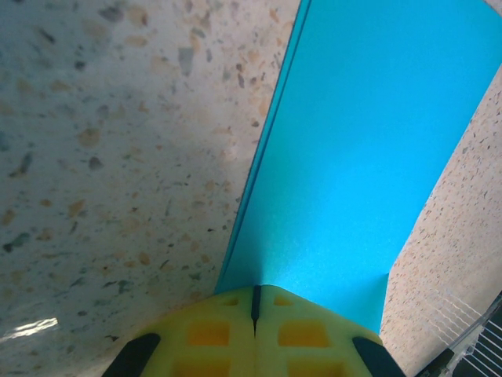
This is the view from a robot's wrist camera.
Operator: What's the spacing between the jaw tips and the blue paper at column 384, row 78 in centimetres?
Robot: 7.3 centimeters
